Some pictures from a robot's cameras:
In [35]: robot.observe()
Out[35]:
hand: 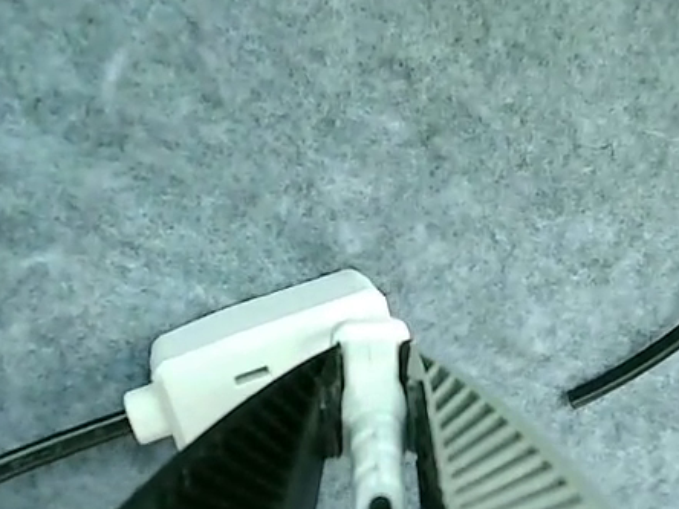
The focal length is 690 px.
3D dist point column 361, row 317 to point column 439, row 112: 4.7 cm
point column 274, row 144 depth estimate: 14.3 cm
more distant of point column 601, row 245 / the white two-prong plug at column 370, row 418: Point column 601, row 245
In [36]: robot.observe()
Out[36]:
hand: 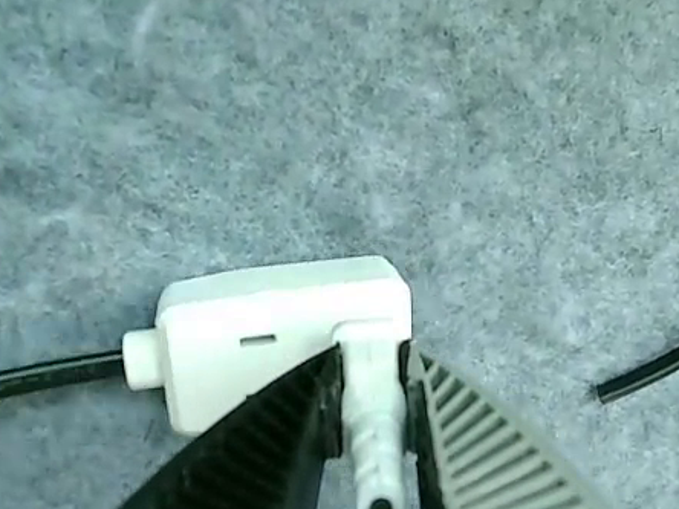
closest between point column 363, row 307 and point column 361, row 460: Point column 361, row 460
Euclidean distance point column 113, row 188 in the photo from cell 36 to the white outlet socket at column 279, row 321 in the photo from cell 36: 5.3 cm
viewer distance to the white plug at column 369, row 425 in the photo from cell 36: 11.9 cm
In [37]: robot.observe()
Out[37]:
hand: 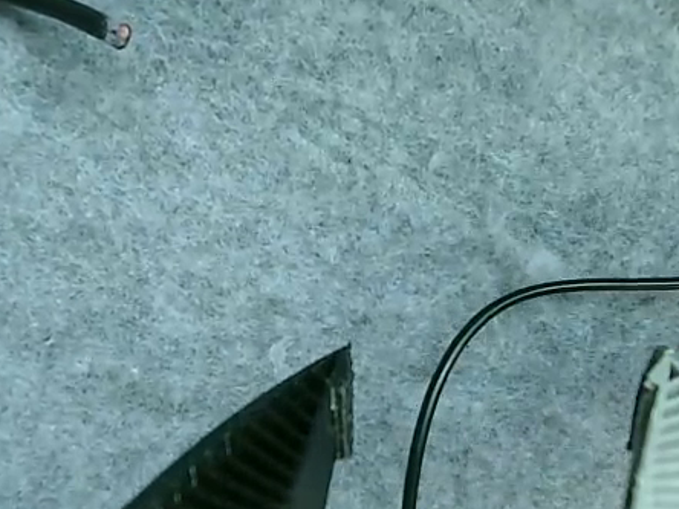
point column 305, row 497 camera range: 10.4 cm
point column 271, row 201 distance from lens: 18.4 cm
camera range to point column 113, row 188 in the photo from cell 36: 17.1 cm
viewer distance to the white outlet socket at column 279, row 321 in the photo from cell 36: 15.4 cm
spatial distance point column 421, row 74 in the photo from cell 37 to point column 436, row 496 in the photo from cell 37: 12.5 cm
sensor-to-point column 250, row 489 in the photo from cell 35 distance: 9.6 cm
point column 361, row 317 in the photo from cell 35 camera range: 14.2 cm
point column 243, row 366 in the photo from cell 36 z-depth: 15.5 cm
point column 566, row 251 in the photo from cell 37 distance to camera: 18.8 cm
